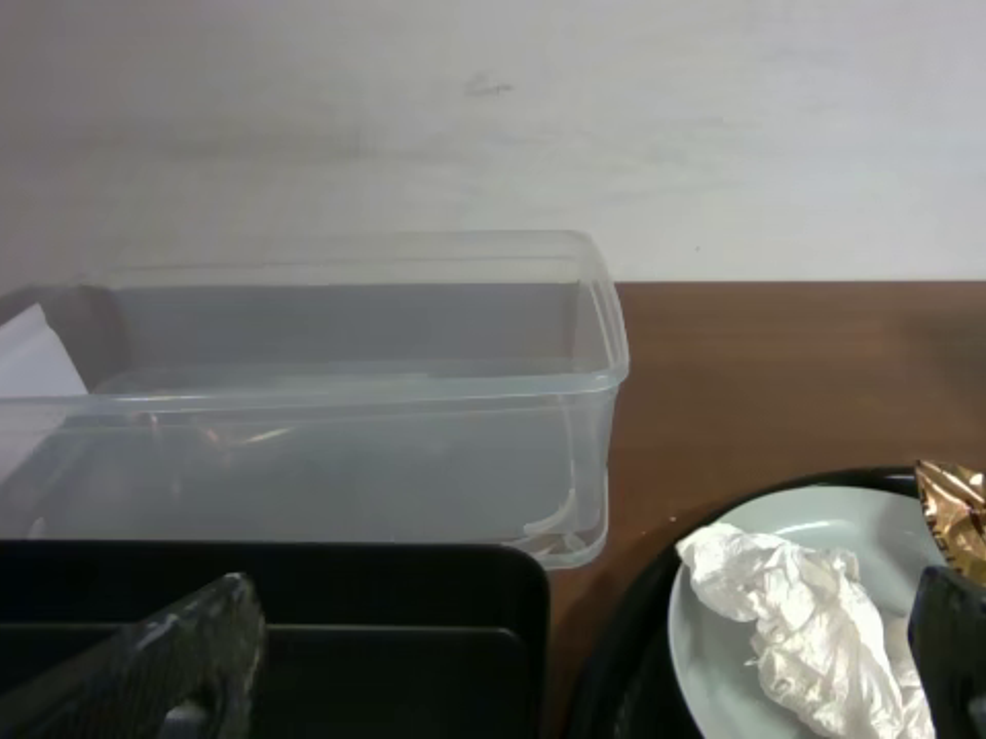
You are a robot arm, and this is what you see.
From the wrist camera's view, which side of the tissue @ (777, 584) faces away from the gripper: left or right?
right
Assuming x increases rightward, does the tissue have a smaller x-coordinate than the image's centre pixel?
no
